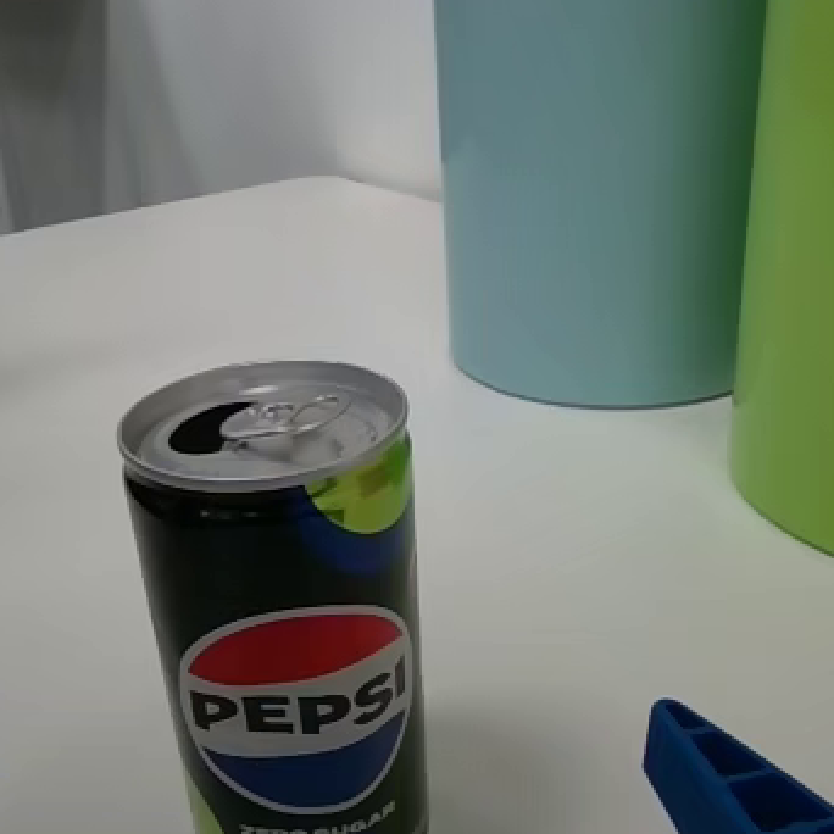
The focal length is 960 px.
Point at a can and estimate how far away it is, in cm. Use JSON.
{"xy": [274, 545], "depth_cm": 15.3}
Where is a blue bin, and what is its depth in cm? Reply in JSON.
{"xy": [601, 8], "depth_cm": 32.9}
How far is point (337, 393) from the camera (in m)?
0.175
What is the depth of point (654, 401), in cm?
39.2
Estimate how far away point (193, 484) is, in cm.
15.1
